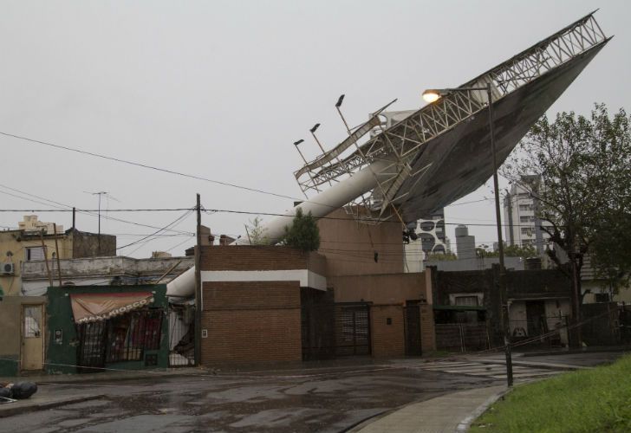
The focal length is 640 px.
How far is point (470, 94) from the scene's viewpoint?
1300 inches

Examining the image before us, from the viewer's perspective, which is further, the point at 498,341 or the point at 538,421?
the point at 498,341

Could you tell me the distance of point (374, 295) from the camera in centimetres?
3666

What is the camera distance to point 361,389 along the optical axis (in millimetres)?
16625

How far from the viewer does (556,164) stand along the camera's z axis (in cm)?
3222

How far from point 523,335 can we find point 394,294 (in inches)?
358

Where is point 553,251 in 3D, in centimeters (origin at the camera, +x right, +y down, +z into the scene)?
(1328, 196, 3559)

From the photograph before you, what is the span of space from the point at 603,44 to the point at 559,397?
96.7 ft

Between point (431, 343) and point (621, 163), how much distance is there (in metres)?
12.8

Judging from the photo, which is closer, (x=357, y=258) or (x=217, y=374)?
(x=217, y=374)

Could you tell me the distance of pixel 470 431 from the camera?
357 inches

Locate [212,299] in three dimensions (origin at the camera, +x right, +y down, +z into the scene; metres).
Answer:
(-4.52, 3.64, 28.06)

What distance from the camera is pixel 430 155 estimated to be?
3500 cm

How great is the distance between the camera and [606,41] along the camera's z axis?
3381 centimetres

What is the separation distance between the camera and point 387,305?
31250 mm

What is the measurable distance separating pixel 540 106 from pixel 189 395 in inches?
1151

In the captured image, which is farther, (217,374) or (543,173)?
(543,173)

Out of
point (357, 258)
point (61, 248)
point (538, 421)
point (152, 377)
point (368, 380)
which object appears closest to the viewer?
point (538, 421)

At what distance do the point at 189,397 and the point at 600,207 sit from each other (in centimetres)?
2423

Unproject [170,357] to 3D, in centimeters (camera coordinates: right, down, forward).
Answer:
(-610, 592, 2680)

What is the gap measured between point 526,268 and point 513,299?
5527mm

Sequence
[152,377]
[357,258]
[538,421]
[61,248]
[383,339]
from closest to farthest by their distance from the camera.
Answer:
[538,421], [152,377], [383,339], [357,258], [61,248]

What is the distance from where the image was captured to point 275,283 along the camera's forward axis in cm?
2903
